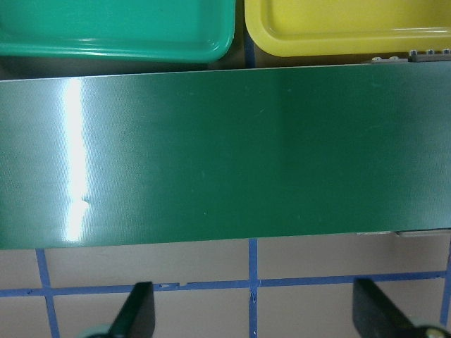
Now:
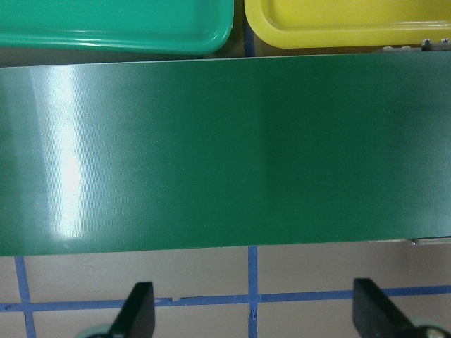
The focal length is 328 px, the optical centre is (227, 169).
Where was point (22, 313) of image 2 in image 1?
[43, 297]
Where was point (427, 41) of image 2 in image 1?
[413, 52]
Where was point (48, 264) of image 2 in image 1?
[66, 253]
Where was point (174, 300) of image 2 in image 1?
[181, 285]
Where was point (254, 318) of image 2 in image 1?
[254, 301]
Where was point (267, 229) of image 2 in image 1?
[265, 225]
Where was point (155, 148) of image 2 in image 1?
[163, 152]
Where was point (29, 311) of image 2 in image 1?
[49, 295]
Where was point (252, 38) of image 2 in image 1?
[252, 44]
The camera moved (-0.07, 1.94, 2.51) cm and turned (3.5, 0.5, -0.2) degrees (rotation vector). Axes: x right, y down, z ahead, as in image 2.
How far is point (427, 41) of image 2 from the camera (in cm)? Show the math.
In image 1: (413, 52)
Lens distortion: small
With the camera's turn undone = (413, 52) rotated by (-3.5, -0.5, 0.2) degrees = (406, 75)
Parallax in y = 75 - 41 = 34 px
Pixels from centre = 75 - 169 = -94 px
Depth = (focal length * move down - pixels from centre * move ahead) / parallax = (328 * 1.94 - (-94) * 2.51) / 34 = (636.32 - (-235.94)) / 34 = 872.26 / 34 = 25.7 cm
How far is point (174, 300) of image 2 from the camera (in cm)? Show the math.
In image 1: (181, 285)
Lens distortion: small
With the camera's turn undone = (181, 285) rotated by (-3.5, -0.5, 0.2) degrees = (176, 308)
Parallax in y = 308 - 300 = 8 px, too small to triangulate
Depth: about 35.7 cm
